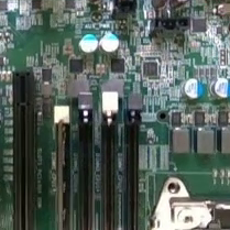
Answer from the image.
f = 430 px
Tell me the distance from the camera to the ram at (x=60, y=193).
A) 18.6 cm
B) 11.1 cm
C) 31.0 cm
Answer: A) 18.6 cm
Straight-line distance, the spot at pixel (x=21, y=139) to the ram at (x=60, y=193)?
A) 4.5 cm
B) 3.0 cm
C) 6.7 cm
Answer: B) 3.0 cm
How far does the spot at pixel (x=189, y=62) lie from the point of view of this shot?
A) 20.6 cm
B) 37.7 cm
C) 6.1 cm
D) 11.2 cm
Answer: A) 20.6 cm
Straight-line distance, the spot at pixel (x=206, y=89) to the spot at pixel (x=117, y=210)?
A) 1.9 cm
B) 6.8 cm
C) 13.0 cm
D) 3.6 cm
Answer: B) 6.8 cm
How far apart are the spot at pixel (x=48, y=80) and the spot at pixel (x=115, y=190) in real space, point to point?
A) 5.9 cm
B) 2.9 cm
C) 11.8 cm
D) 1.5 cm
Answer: A) 5.9 cm
